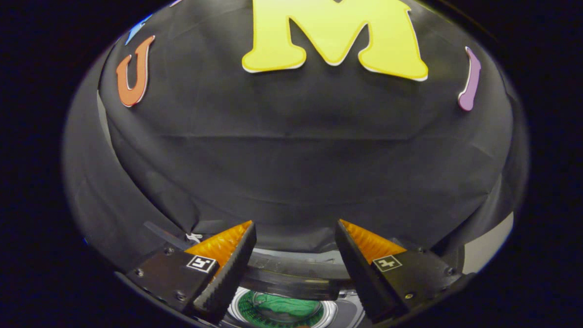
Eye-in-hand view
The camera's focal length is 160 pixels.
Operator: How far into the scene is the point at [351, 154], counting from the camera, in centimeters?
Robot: 38.5
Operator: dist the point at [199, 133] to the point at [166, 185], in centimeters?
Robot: 41.4
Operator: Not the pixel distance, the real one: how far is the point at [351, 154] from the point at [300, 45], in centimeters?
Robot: 31.8
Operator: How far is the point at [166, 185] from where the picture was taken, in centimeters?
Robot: 55.3
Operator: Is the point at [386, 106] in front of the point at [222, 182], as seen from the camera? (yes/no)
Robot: yes
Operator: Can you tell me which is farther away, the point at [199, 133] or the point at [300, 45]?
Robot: point at [199, 133]
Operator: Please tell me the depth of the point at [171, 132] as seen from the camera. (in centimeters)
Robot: 38.9
